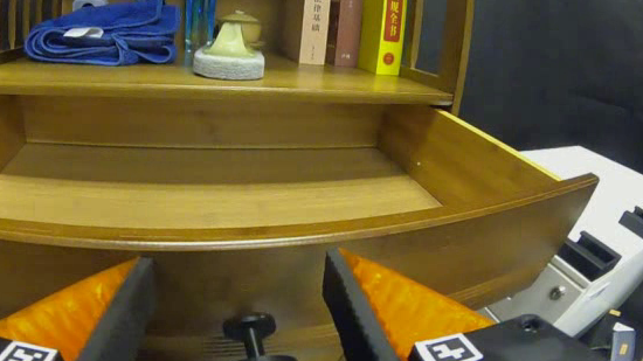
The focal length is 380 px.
distance from the drawer at pixel (199, 254) to the folded blue towel at pixel (105, 32)?
A) 386 mm
B) 626 mm
Answer: A)
Quick one: the drawer at pixel (199, 254) nearer the lens than the folded blue towel at pixel (105, 32)?
A) Yes
B) No
Answer: A)
Which has more distance from the camera: pixel (179, 310) or pixel (350, 143)?
A) pixel (179, 310)
B) pixel (350, 143)
Answer: B)
Does pixel (205, 212) appear deeper in the image than pixel (41, 252)?
A) No
B) Yes
Answer: B)
